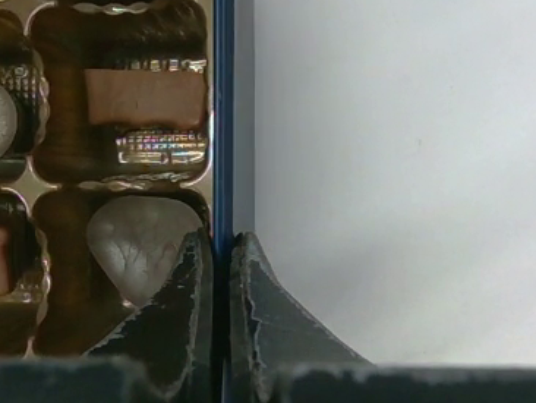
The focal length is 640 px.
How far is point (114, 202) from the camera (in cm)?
17.4
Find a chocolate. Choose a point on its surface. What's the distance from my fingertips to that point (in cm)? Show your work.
Where the fingertips would meet: pixel (224, 245), depth ≈ 15.0 cm
Chocolate: pixel (136, 98), depth ≈ 17.8 cm
Ahead = object depth − fingertip depth = 17.8 − 15.0 = 2.8 cm
Right of the fingertips ≈ -2.5 cm
Down from the fingertips ≈ -3.8 cm
Total distance = √(ahead² + right² + down²) = √(2.8² + (-2.5)² + (-3.8)²) = 5.3 cm
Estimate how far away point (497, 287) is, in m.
0.259
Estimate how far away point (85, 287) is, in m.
0.177
